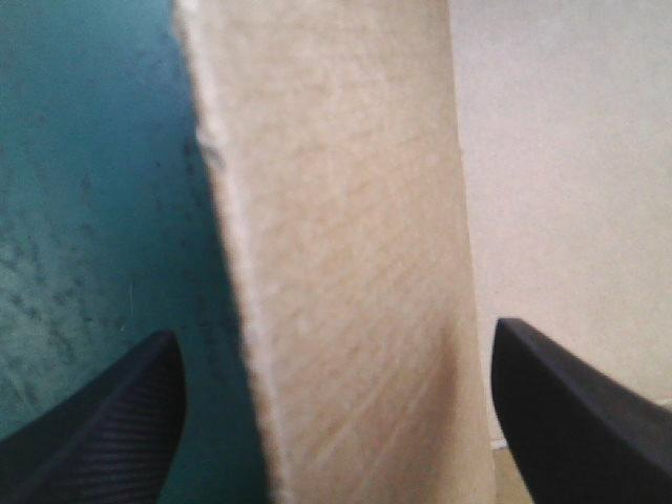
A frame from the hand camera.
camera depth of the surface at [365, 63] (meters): 0.098
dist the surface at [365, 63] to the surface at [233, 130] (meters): 0.045
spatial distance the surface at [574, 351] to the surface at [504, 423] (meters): 0.099
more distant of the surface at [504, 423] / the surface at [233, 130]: surface at [504, 423]
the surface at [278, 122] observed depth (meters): 0.069
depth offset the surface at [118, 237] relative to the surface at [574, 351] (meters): -0.029
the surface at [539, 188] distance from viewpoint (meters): 0.182
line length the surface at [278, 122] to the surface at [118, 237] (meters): 0.117
